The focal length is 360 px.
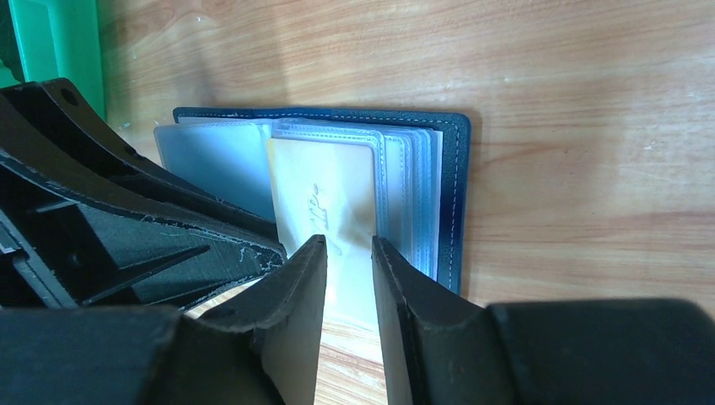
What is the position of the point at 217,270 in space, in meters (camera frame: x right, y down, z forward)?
(-0.061, 0.031, 0.161)

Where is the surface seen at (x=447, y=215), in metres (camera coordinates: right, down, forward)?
(0.036, 0.006, 0.139)

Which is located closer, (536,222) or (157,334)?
(157,334)

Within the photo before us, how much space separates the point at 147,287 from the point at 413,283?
124 millimetres

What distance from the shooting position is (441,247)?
0.477 ft

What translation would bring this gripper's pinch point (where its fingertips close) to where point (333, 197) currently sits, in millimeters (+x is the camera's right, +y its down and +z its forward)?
(-3, -19, 1)

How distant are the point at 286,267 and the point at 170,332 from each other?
0.073 m

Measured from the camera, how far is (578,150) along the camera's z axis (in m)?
0.113

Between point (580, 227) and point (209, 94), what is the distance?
18.3 cm

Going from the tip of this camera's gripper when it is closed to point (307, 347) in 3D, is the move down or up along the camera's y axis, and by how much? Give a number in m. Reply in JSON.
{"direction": "down", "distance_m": 0.019}

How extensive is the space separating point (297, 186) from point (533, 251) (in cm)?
9.7

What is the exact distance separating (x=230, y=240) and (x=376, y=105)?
84 mm

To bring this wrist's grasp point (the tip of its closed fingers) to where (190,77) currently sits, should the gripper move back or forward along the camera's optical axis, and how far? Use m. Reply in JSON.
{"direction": "forward", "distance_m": 0.049}

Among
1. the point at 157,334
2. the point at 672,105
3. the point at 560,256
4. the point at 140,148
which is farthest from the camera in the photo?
the point at 140,148

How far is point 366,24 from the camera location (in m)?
0.135

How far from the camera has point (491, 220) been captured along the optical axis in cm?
13.6

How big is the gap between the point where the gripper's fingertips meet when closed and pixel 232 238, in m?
0.047

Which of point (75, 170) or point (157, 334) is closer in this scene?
point (157, 334)

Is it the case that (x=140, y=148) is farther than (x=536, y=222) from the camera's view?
Yes

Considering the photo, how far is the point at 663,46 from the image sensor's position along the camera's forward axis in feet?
0.309

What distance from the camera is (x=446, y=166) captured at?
0.435 feet

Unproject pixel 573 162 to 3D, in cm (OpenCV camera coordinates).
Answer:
(7.0, -1.2, 11.4)

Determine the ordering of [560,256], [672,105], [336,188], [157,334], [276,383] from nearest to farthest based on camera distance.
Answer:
[157,334], [276,383], [672,105], [560,256], [336,188]

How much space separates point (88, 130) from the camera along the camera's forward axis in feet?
0.492

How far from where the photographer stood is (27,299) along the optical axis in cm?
13.8

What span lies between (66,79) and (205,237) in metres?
0.093

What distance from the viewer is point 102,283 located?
146 mm
